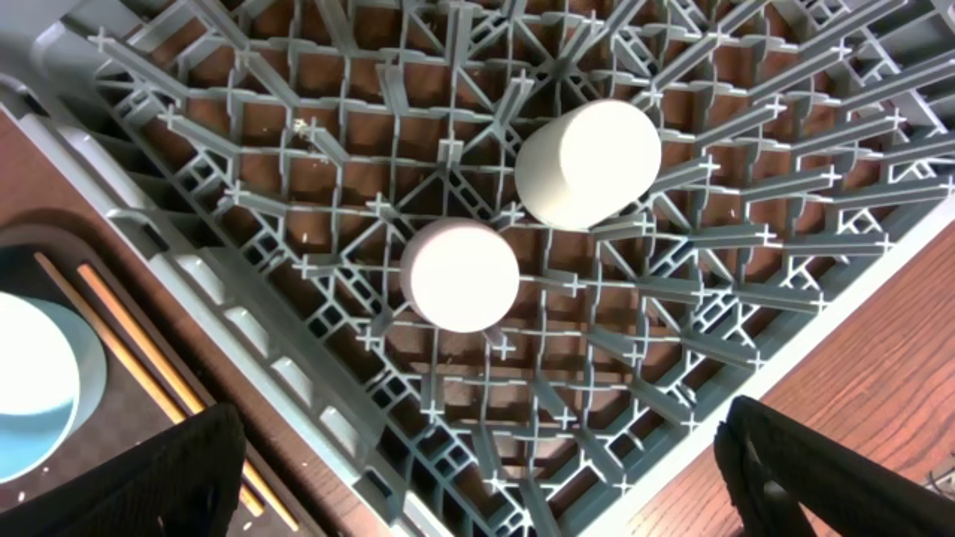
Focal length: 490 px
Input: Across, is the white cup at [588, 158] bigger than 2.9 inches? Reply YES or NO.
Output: NO
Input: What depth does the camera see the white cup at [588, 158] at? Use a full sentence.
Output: Along the camera's viewing axis, the white cup at [588, 158] is 10.1 inches out.
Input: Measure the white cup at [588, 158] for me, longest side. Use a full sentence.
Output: The true length of the white cup at [588, 158], not its pixel size, is 3.5 inches.
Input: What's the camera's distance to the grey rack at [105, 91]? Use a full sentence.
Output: The camera is separated from the grey rack at [105, 91] by 12.9 inches.
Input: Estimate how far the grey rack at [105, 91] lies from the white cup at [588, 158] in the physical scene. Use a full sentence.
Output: In the real scene, the white cup at [588, 158] and the grey rack at [105, 91] are separated by 12.8 inches, point to point.
